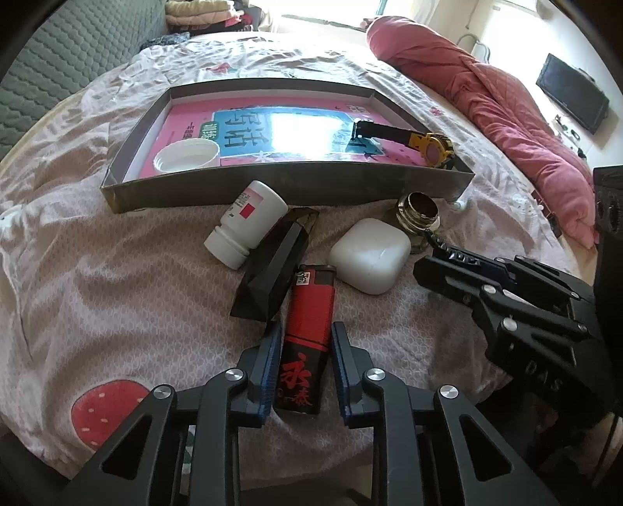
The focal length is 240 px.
### What distance is the surface at column 366, row 332 from the camera at?
(1) 28.9 cm (2) 19.0 cm (3) 12.5 cm
3

### how far away is the surface at column 192, row 172 from the camera in this shot
(1) 2.4 cm (2) 11.5 cm (3) 5.3 cm
2

### Tell me the distance between the camera and the surface at column 399, row 263.
(1) 30.6 cm (2) 6.4 cm (3) 14.0 cm
3

